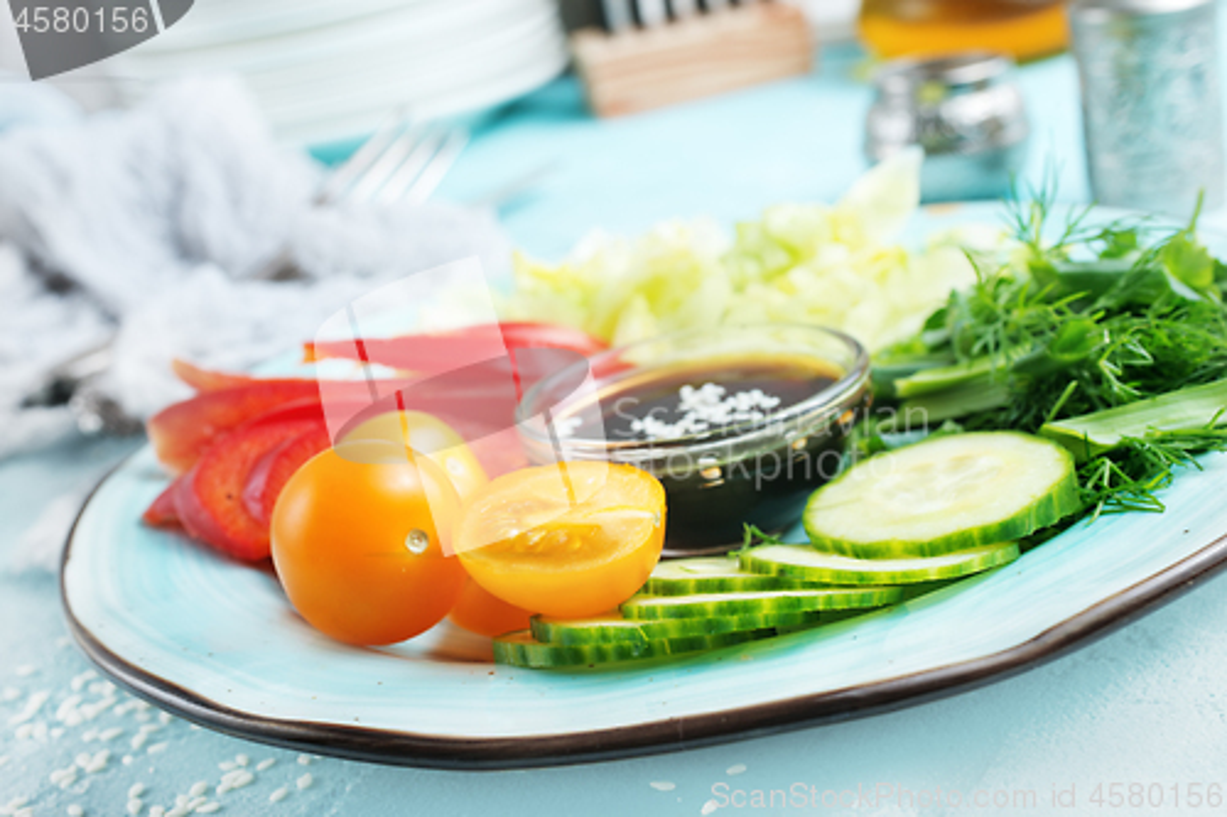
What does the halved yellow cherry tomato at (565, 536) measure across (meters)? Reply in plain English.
I'd say 0.033 meters.
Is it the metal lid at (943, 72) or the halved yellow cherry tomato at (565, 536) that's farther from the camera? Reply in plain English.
the metal lid
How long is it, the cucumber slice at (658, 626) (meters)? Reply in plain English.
Somewhere around 0.046 meters.
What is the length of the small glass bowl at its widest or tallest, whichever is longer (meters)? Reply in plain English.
It comes to about 0.064 meters.
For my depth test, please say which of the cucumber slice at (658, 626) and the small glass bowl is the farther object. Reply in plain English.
It would be the small glass bowl.
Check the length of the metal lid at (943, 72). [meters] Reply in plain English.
Somewhere around 0.040 meters.
